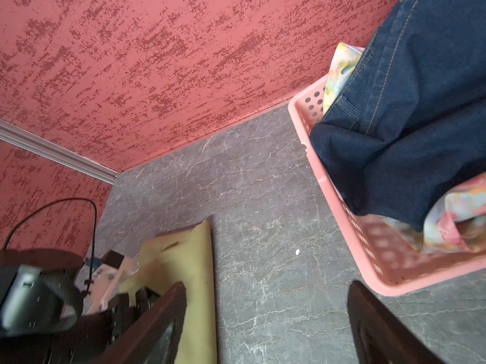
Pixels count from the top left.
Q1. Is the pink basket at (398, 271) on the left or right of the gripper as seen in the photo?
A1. right

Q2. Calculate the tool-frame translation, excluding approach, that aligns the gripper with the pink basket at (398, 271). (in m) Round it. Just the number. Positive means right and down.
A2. (0.15, 0.10)

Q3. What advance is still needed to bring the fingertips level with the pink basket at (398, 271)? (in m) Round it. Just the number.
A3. 0.10

